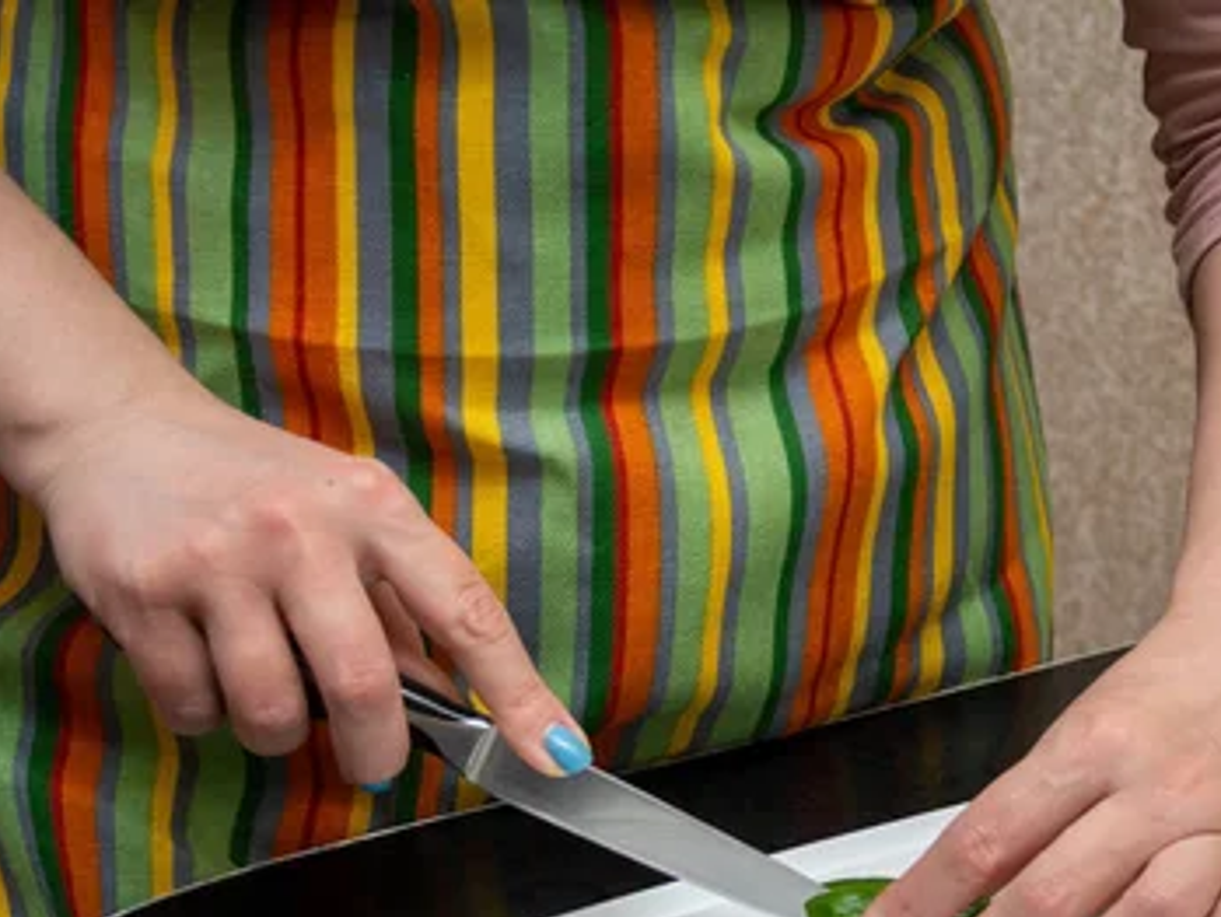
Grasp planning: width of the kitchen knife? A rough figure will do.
20 mm
